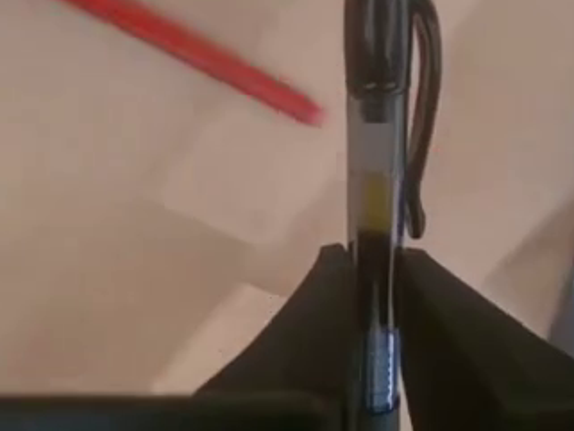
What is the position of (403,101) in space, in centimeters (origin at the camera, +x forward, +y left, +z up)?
(8.9, -1.8, 1.8)

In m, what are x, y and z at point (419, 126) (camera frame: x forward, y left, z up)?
(0.187, -0.043, 0.029)

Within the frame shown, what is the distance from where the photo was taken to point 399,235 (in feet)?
0.318

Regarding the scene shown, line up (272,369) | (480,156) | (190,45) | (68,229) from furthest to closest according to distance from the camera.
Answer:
(480,156)
(68,229)
(190,45)
(272,369)

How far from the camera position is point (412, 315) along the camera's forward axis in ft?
0.260

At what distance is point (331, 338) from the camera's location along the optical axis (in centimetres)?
7.0

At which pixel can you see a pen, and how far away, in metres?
[374,79], 0.086 metres

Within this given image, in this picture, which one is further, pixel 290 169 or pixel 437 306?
pixel 290 169

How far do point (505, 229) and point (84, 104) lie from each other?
0.540 ft

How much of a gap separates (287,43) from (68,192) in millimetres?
75

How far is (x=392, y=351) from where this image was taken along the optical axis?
8.4 centimetres

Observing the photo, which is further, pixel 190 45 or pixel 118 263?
pixel 118 263

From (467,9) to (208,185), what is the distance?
9.3 cm

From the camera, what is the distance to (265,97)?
0.164m

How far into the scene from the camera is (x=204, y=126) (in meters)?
0.166

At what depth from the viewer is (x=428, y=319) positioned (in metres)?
0.076

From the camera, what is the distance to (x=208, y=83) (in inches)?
6.21

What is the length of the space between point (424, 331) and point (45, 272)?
0.466 feet
